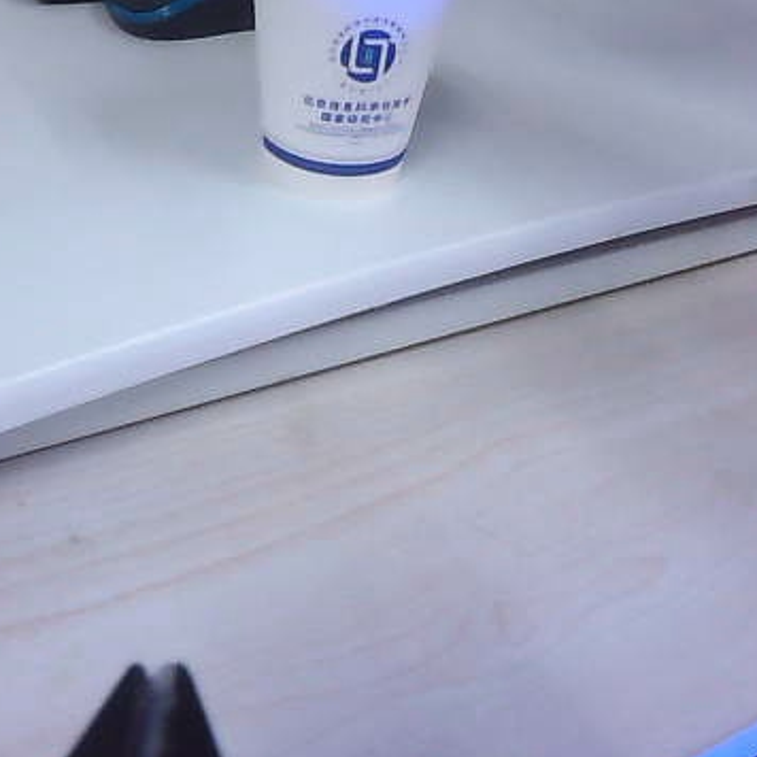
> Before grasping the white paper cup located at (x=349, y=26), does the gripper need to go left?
no
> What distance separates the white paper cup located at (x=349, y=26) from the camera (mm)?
301
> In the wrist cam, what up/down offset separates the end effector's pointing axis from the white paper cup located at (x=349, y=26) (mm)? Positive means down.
-9
